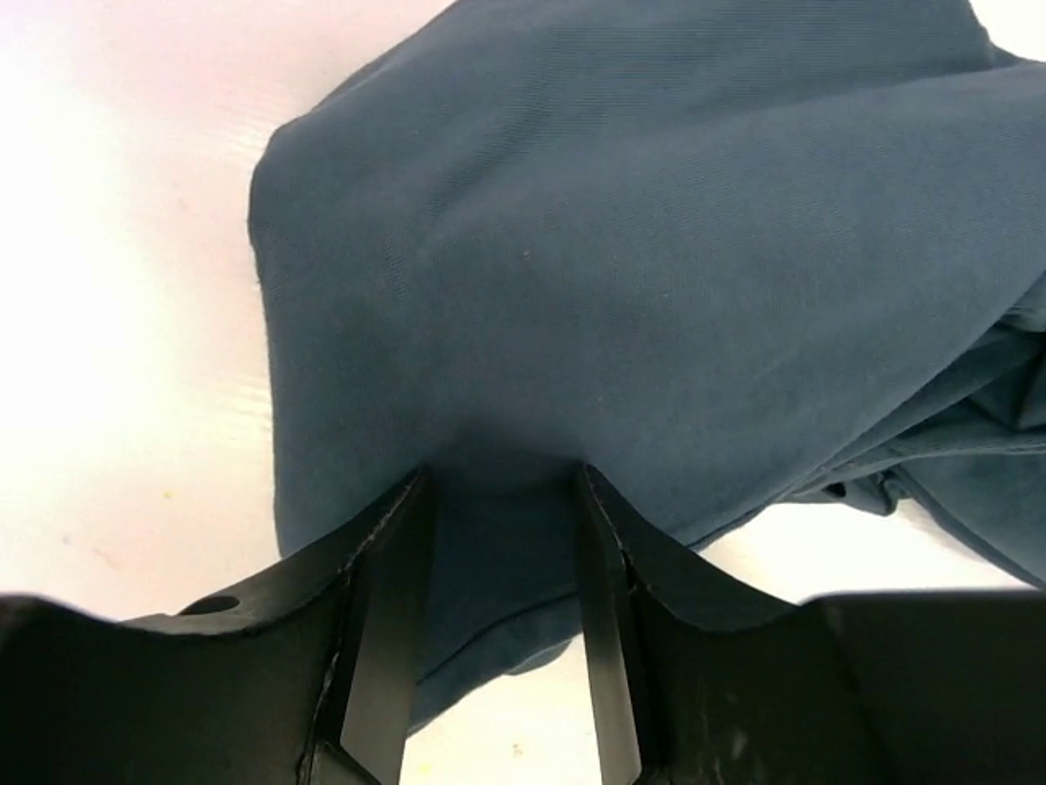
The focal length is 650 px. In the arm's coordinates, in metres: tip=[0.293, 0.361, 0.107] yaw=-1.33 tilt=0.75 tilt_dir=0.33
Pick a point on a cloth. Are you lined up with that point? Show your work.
Cloth: at (706, 249)
Where the gripper would land if it went straight down: (503, 480)
Gap right in the image ≈ 0.044 m
Gap up in the image ≈ 0.051 m
Image right, in the arm's axes = (cos(yaw), sin(yaw)) = (cos(-1.33), sin(-1.33)) = (0.238, -0.971)
Image up, in the arm's axes = (-sin(yaw), cos(yaw)) = (0.971, 0.238)
Move = gap right × image right + gap up × image up = 0.044 × (0.238, -0.971) + 0.051 × (0.971, 0.238) = (0.060, -0.031) m
Goal = tip + move = (0.293, 0.361) + (0.060, -0.031) = (0.353, 0.330) m
Distance to move = √(0.060² + (-0.031)²) = 0.068 m
Lined up (within 0.02 m)? 0.068 ≥ 0.02, so no
